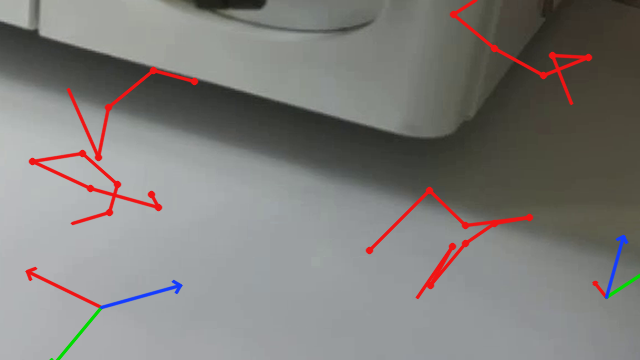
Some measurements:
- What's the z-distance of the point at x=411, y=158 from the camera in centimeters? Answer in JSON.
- {"result_cm": 22.8}
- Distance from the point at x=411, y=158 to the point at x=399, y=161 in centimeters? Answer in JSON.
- {"result_cm": 0.5}
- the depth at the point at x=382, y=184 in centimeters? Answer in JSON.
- {"result_cm": 20.9}
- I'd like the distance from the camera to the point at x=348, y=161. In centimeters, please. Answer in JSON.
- {"result_cm": 22.0}
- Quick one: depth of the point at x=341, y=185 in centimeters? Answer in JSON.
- {"result_cm": 20.4}
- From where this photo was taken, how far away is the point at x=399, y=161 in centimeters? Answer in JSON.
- {"result_cm": 22.5}
